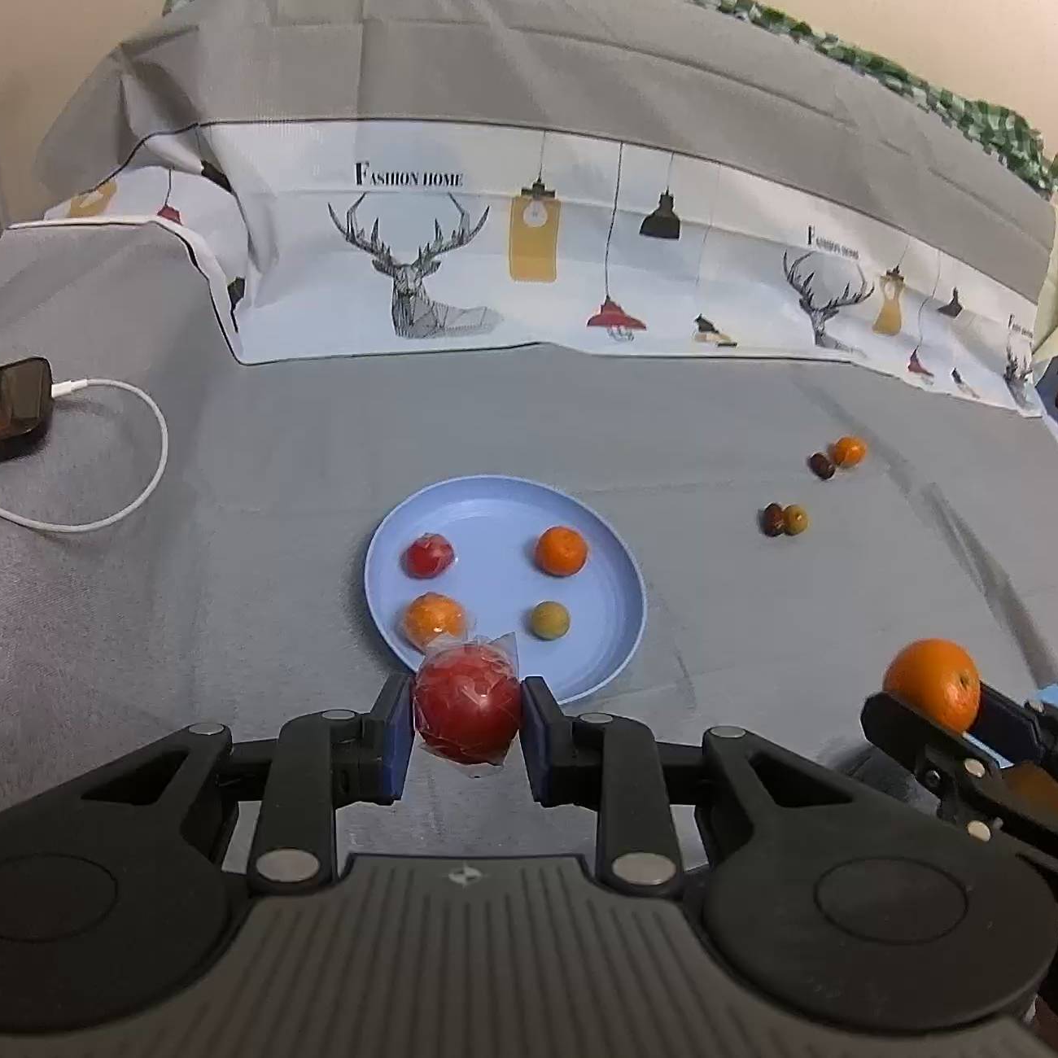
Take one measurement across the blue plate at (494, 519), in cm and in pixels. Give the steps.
Real span ≈ 20.3 cm
Edge pixels: (368, 550), (645, 616)
Span in pixels = √((645 − 368)² + (616 − 550)²) = 285 px
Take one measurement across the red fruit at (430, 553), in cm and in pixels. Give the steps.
Real span ≈ 3.7 cm
Edge pixels: (407, 572), (448, 541)
Span in pixels = √((448 − 407)² + (572 − 541)²) = 51 px
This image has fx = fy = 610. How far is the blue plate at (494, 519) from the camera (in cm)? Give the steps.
Distance = focal length × real span ÷ span in pixels = 610 × 20.3 ÷ 285 = 43.4 cm
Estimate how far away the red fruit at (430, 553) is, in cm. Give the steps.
Distance = focal length × real span ÷ span in pixels = 610 × 3.7 ÷ 51 = 44.3 cm
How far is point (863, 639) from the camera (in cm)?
44.9
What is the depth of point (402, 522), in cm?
44.7
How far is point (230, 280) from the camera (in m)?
0.55
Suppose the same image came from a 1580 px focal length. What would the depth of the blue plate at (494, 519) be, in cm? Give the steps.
Distance = focal length × real span ÷ span in pixels = 1580 × 20.3 ÷ 285 = 112.5 cm
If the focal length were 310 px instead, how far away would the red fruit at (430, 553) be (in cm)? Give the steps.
Distance = focal length × real span ÷ span in pixels = 310 × 3.7 ÷ 51 = 22.5 cm
